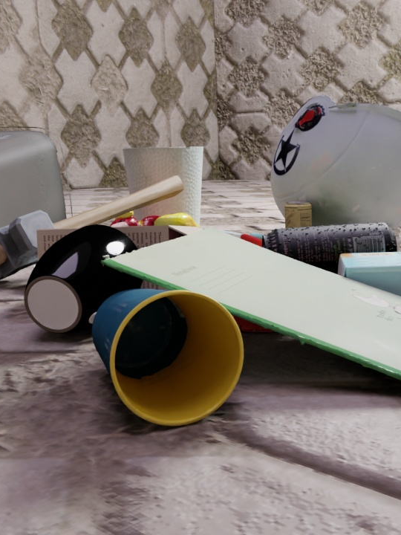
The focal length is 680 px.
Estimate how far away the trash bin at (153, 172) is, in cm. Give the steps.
Edge pixels: (126, 183), (202, 183)
Physical span ≈ 12.7 cm
Apparent span = 202 − 126 = 76 px
Distance from the camera = focal length × physical span / apparent span = 680 × 12.7 / 76 = 113.6 cm
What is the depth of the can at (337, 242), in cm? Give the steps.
Edge pixels: (262, 246), (397, 238)
Physical span ≈ 14.1 cm
Apparent span = √((397 − 262)² + (246 − 238)²) = 135 px
Distance from the camera = focal length × physical span / apparent span = 680 × 14.1 / 135 = 71.0 cm
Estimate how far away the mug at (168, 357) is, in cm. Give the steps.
Edge pixels: (94, 344), (243, 344)
Physical span ≈ 9.6 cm
Apparent span = 243 − 94 = 149 px
Distance from the camera = focal length × physical span / apparent span = 680 × 9.6 / 149 = 43.8 cm
